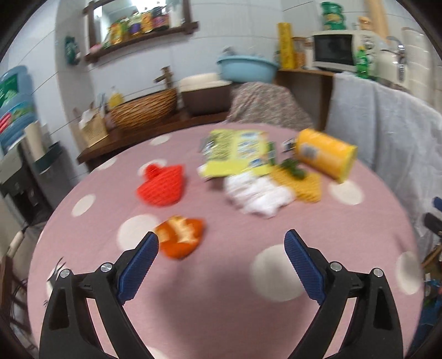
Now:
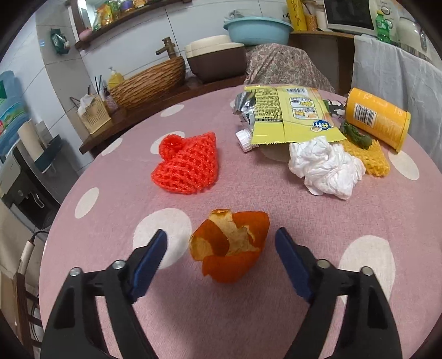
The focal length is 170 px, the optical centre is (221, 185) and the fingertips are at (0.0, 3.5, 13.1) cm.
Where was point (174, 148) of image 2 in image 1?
[154, 173]
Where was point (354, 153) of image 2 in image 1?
[286, 183]
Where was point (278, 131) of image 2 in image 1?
[224, 167]
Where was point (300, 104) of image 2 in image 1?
[246, 146]
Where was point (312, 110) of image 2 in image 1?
[255, 151]
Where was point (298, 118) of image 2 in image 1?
[241, 157]
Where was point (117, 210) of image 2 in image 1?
[107, 213]
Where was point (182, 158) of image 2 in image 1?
[159, 180]
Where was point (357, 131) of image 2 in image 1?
[298, 166]
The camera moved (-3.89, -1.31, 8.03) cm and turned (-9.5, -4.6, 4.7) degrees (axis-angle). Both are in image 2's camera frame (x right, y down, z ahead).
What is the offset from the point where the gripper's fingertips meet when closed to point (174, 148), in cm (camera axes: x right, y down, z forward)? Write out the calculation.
In image 1: (154, 173)
Lens distortion: small
With the camera's turn undone = (154, 173) rotated by (9.5, 4.6, -4.7) degrees = (166, 150)
Parallax in x = 166 − 174 = -8 px, too small to triangulate
Depth ≈ 18.0 cm
Right of the camera ≈ -5.3 cm
Down from the camera ≈ -4.1 cm
Offset = (right, down, depth) − fingertips = (-5.3, -4.1, 18.0) − (0.0, 3.5, 13.1) = (-5.3, -7.6, 4.9) cm
Would closing now pinch that exact spot? no
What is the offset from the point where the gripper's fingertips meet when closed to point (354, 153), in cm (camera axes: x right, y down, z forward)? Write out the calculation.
In image 1: (286, 183)
Lens distortion: too large to triangulate
Depth ≈ 14.5 cm
Right of the camera ≈ 14.8 cm
Down from the camera ≈ -3.6 cm
Offset = (right, down, depth) − fingertips = (14.8, -3.6, 14.5) − (0.0, 3.5, 13.1) = (14.8, -7.1, 1.4) cm
Would closing now pinch that exact spot? no
